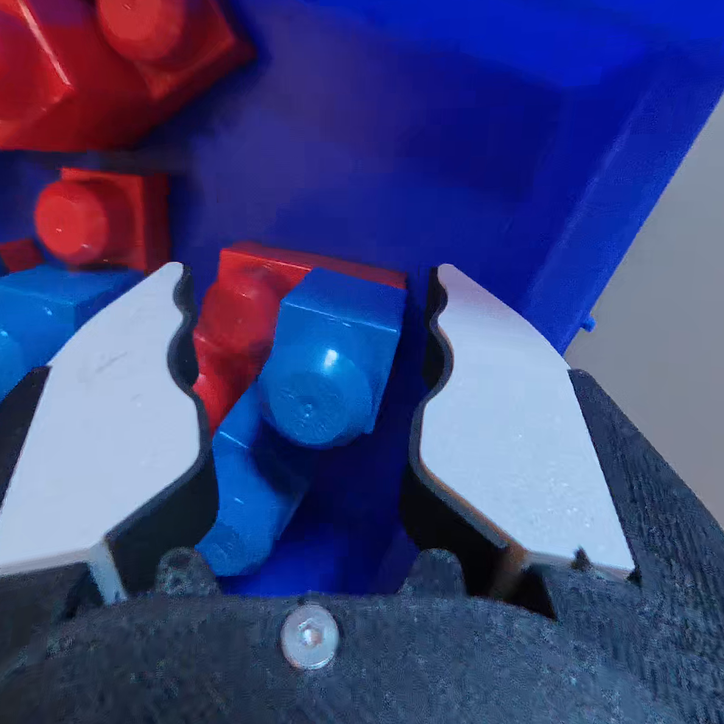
The blue block at (329, 368) lies at roughly 10.9 centimetres from the camera.
Measured point to point, pixel (146, 575) and the blue block at (329, 368) are 5.3 centimetres apart.
Pixel (558, 72) sits 13.0 centimetres from the camera.
Comparing pixel (146, 575) with pixel (434, 16), the object at greater depth is pixel (434, 16).
Relative to the camera, pixel (25, 232) sits at a depth of 18.4 centimetres.
The depth of pixel (695, 212) is 15.5 centimetres.
